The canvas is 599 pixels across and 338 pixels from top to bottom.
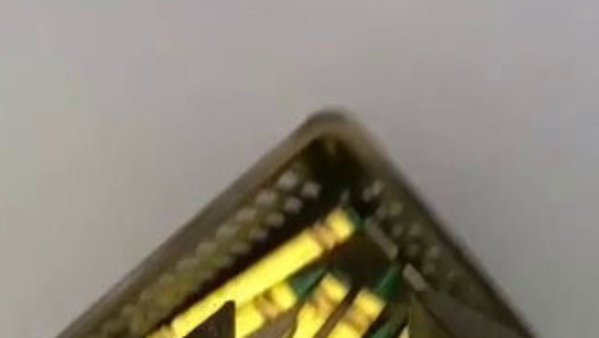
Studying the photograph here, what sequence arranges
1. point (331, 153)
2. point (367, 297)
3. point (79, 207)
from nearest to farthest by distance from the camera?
1. point (331, 153)
2. point (367, 297)
3. point (79, 207)

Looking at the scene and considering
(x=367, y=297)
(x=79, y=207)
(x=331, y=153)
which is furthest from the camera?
(x=79, y=207)

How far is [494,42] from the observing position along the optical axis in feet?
0.619

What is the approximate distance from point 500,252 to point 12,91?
172 millimetres

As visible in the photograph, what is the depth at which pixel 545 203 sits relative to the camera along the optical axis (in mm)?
187

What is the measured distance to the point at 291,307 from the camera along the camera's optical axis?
0.614 feet

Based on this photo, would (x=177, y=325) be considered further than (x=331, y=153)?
Yes

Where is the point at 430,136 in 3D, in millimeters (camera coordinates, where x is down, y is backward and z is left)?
(-10, -191, -40)

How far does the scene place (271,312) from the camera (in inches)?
7.40

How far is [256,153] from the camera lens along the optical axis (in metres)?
0.198

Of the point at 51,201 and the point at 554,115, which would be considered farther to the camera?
the point at 51,201

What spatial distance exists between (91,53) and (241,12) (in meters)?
0.054

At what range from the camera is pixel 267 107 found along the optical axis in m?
0.198

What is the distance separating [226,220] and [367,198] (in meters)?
0.046

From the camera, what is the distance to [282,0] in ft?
0.645

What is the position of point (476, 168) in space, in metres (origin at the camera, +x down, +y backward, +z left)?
(0.000, -0.190, -0.053)

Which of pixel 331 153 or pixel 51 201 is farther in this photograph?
pixel 51 201

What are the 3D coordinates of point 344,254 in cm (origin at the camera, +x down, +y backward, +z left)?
(2.6, -18.7, -1.3)

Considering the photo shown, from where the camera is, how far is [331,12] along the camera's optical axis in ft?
0.639

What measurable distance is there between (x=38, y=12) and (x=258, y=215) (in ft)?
0.368

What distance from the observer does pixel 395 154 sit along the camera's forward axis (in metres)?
0.194

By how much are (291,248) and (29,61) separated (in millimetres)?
114

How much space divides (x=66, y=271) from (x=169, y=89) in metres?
0.074
